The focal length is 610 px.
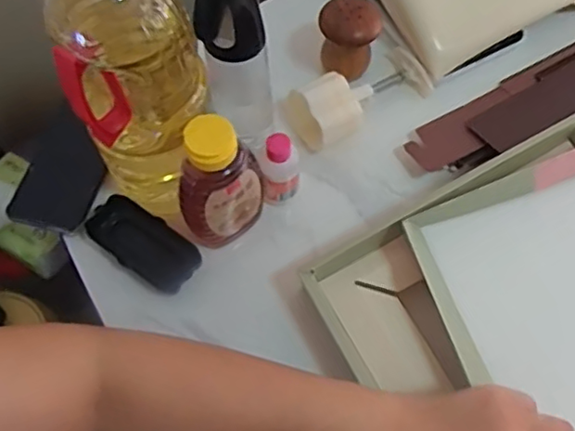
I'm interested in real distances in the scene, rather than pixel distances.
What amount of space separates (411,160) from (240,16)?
0.242 metres

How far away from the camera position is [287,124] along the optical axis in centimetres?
62.5

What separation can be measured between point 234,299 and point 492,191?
24.9 centimetres

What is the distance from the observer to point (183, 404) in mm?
404

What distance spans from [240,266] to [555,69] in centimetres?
39.6

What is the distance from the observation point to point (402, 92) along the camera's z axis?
2.162ft

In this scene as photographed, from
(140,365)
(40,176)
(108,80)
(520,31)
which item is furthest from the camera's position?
(520,31)

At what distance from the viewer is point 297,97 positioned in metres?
0.607

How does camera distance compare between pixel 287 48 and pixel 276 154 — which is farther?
pixel 287 48

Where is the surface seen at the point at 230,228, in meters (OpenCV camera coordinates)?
(-0.052, 0.011, 0.557)

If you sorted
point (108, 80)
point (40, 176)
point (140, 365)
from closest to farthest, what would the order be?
point (140, 365)
point (108, 80)
point (40, 176)

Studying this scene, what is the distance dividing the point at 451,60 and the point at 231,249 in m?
0.303

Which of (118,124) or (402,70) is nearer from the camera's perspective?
(118,124)

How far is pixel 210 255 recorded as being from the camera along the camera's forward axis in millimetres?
584

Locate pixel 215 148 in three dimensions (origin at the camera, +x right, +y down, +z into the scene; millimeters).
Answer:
(-55, -51, 469)

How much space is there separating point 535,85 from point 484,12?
9.2 centimetres

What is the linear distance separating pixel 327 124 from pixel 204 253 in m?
0.173

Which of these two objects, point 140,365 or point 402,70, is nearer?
point 140,365

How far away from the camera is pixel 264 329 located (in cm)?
56.1

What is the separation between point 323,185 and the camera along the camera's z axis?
626 mm

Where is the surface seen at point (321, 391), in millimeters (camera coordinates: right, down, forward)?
(23, 122, 425)

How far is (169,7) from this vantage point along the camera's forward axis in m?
0.454

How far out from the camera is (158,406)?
39.9 cm
